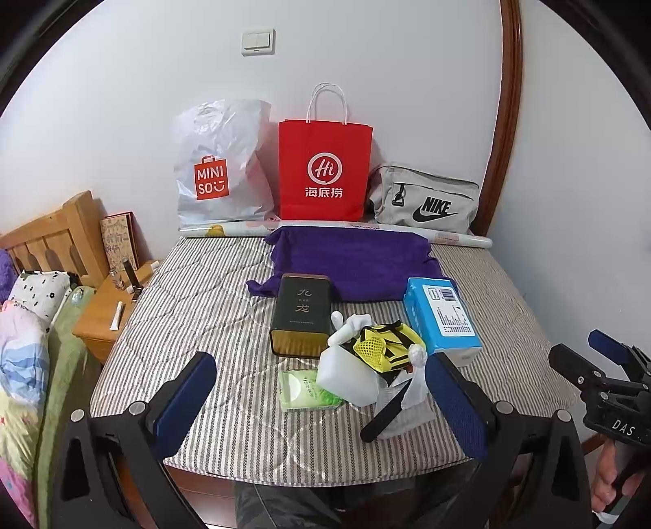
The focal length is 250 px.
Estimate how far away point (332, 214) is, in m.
0.656
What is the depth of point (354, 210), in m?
0.656
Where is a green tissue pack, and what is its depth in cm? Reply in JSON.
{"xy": [307, 391], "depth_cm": 28.4}
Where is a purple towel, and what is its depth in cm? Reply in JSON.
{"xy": [354, 259], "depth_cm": 54.6}
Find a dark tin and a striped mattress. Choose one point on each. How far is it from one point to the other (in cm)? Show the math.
Dark tin: pixel (300, 320), depth ≈ 32.6 cm
Striped mattress: pixel (204, 309), depth ≈ 41.0 cm
Gap across the image ≈ 18.1 cm
Depth gap = 41.0 − 32.6 = 8.4 cm
Distance = √(gap across the image² + depth gap²) = √(18.1² + 8.4²) = 20.0 cm
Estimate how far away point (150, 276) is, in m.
0.728
